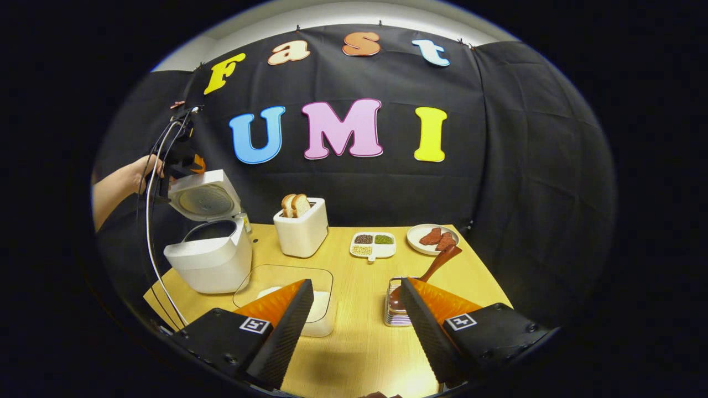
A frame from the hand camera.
### Which is the more faraway one, the spot at pixel (457,236) or the spot at pixel (379,151)?
The spot at pixel (379,151)

### If I'm looking through this camera, how far away is the spot at pixel (334,299)?
0.364 m

### What is the depth value of the spot at pixel (373,78)?
0.654 m

### Is the spot at pixel (245,269) nearer to the point the photo was taken from than the spot at pixel (384,122)? (yes/no)
Yes

### From the camera, how far is the spot at pixel (411,135)?
0.758 m

### Length of the straight line joining the spot at pixel (379,151) and the spot at pixel (384,122)?
0.159 m

